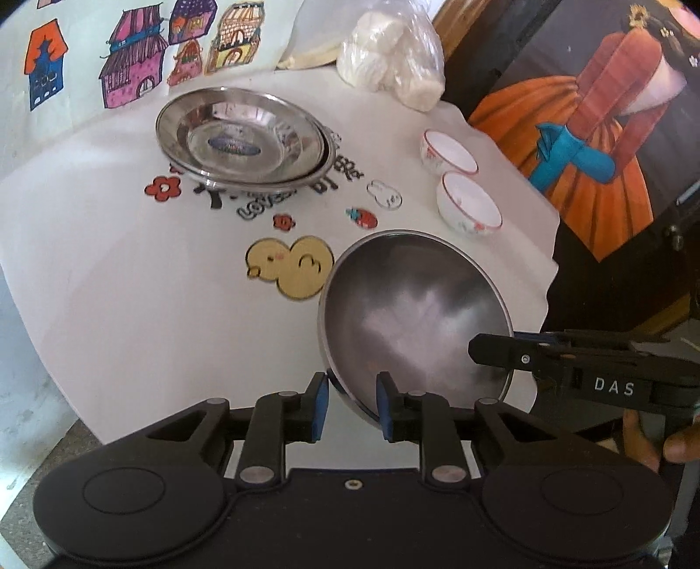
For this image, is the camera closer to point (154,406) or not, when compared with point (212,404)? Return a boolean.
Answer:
false
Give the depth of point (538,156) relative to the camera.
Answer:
about 752 millimeters
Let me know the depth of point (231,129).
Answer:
about 275 millimeters
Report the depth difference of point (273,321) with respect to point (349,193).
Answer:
about -99 millimeters
